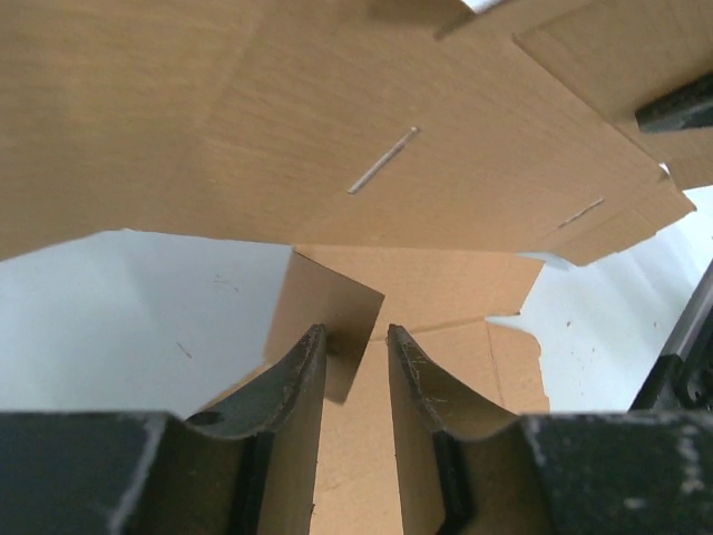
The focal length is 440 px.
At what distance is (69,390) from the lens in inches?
7.42

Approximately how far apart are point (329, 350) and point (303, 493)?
0.059 metres

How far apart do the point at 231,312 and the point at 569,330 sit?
10.21 inches

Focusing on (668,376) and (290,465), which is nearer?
(290,465)

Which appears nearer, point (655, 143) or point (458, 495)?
point (458, 495)

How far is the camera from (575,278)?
0.360 meters

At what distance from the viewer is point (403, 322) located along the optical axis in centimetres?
24.5

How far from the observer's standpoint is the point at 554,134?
0.141m

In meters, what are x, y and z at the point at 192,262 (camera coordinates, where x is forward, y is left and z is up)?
(0.224, 0.088, 0.009)

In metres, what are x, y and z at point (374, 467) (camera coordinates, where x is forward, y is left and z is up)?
(0.230, -0.007, -0.099)

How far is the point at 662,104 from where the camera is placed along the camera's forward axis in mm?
132

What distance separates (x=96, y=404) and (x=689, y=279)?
1.678ft

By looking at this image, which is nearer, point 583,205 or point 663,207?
point 583,205

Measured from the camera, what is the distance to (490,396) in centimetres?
28.1

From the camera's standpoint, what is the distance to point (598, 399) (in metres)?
0.337

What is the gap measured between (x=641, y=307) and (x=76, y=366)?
1.406 feet

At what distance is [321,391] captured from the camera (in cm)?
12.6

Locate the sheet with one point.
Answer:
(335, 112)
